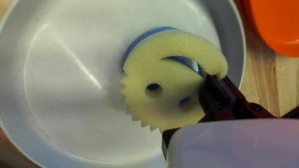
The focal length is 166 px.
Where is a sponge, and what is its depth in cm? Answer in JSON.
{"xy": [168, 70], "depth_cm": 13.9}
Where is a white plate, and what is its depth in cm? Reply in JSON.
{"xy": [68, 112], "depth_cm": 17.7}
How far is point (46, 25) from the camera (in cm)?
13.8
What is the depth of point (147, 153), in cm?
24.0
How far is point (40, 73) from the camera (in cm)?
15.3
